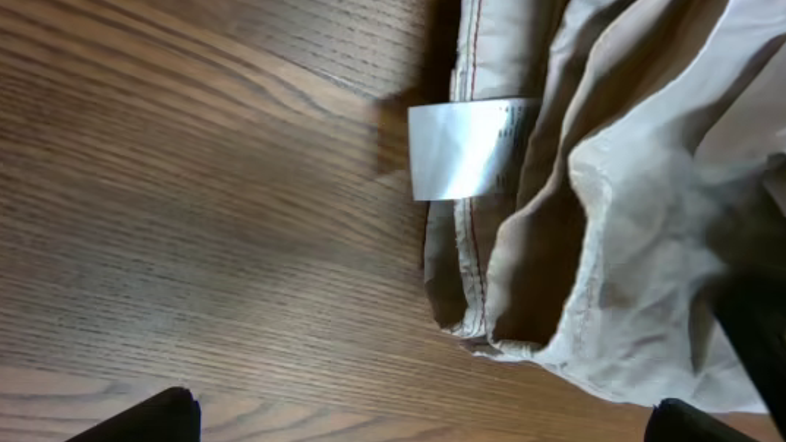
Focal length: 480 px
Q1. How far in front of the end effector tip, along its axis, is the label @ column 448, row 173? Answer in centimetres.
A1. 12.1

